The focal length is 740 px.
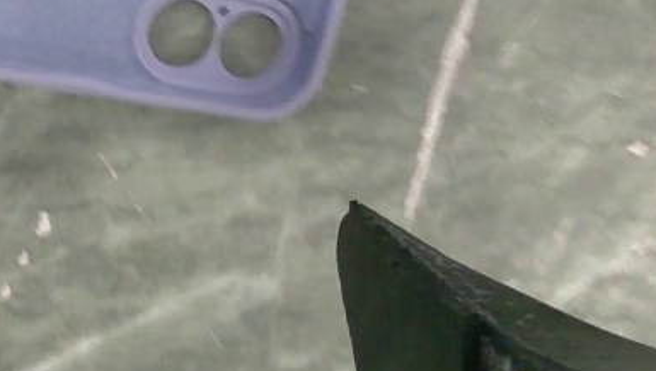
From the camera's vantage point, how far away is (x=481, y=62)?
20.7 centimetres

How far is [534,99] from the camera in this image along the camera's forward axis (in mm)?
218

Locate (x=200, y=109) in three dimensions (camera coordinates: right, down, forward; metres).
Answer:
(-0.031, -0.019, 0.178)

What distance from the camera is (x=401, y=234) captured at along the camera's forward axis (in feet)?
0.417

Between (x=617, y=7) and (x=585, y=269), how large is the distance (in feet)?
0.272

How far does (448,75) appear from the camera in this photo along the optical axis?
0.670ft

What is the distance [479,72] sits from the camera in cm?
20.7

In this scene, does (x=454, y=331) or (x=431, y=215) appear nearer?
(x=454, y=331)

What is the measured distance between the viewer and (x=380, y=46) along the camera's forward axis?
0.634 feet

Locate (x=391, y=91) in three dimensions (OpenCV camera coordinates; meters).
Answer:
(0.016, -0.025, 0.200)

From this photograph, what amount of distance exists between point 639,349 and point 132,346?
0.145 metres

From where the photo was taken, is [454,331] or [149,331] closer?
[454,331]

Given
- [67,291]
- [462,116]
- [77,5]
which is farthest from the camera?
[462,116]

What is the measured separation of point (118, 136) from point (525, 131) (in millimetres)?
115

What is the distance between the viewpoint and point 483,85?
0.689ft

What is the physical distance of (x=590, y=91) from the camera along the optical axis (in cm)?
22.4

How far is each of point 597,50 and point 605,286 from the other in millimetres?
81

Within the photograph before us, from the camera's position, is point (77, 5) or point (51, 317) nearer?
point (77, 5)

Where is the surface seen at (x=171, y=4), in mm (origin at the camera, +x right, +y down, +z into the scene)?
(-36, -42, 167)

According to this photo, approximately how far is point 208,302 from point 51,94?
0.243 ft

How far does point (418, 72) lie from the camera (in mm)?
200

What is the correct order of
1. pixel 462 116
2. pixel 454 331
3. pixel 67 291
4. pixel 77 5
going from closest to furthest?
pixel 454 331 → pixel 77 5 → pixel 67 291 → pixel 462 116

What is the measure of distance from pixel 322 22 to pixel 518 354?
0.385ft
